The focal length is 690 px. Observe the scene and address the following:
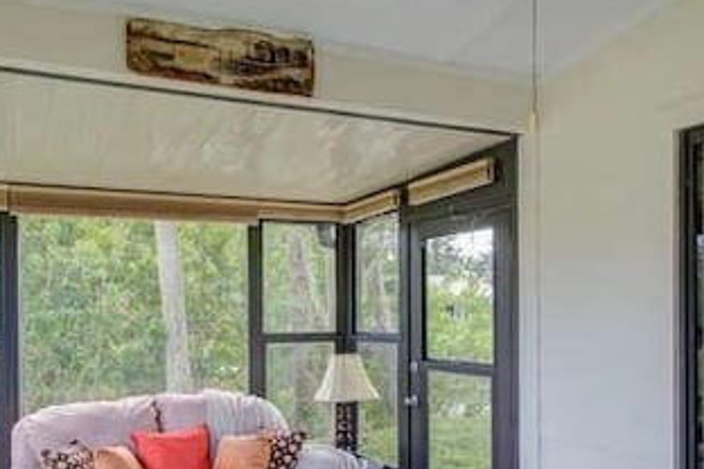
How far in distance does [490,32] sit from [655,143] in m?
0.81

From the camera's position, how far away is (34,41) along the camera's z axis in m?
2.40

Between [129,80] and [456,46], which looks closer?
[129,80]

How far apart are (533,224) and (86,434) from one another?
2.56m

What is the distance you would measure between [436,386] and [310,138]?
1724 millimetres

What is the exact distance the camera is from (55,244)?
4442 mm

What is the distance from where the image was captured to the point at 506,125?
347 centimetres

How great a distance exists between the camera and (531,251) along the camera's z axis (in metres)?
3.55

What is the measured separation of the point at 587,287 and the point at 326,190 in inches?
84.1

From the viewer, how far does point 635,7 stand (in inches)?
117

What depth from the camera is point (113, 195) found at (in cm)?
444

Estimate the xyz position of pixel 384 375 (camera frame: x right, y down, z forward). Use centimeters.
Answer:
(22, 100, 477)

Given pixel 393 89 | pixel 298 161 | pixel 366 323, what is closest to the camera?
pixel 393 89

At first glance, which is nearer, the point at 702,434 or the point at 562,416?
the point at 702,434

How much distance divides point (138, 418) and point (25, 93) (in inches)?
71.1

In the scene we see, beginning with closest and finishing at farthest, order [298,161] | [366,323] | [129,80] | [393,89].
[129,80] → [393,89] → [298,161] → [366,323]

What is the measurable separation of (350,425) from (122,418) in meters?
1.76

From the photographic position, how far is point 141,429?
11.9 feet

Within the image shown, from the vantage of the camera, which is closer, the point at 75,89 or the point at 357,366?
the point at 75,89

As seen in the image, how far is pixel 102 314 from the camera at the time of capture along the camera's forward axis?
15.1ft

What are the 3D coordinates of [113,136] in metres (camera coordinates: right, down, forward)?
(-1.20, -0.48, 3.44)

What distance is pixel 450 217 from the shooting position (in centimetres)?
419

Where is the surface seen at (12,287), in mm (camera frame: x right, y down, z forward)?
(-2171, 340, 4202)
